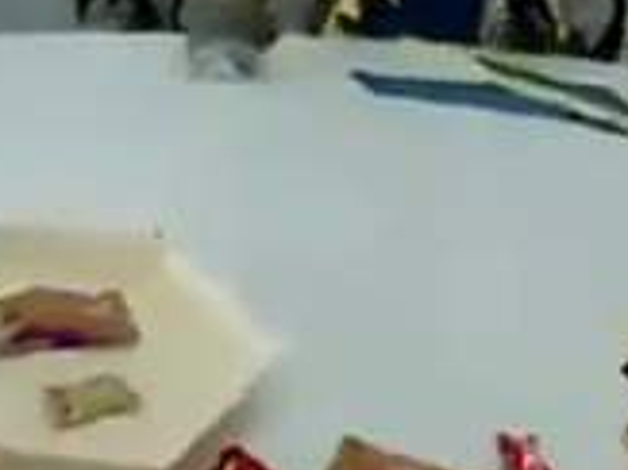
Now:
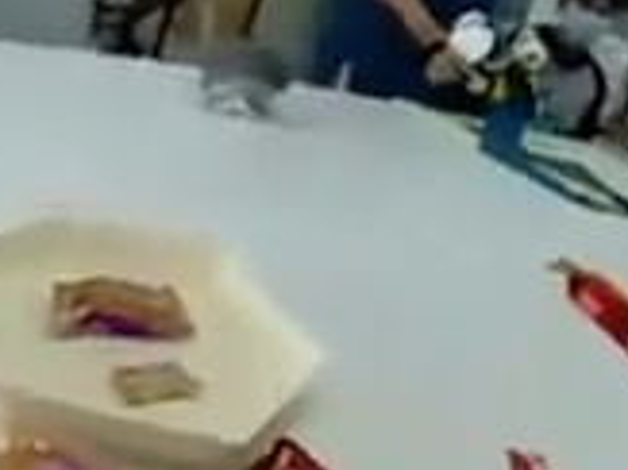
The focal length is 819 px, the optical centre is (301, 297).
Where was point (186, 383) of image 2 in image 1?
[125, 396]
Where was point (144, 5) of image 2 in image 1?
out of view
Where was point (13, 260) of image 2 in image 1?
out of view
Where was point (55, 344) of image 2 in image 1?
out of view
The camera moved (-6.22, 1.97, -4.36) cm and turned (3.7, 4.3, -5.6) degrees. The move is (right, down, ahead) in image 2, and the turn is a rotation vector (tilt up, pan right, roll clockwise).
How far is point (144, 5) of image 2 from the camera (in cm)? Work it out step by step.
In image 1: out of view, so can't triangulate
Depth by eye ≈ 439.5 cm
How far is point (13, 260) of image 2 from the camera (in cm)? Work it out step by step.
In image 1: out of view, so can't triangulate
Depth by eye ≈ 45.6 cm
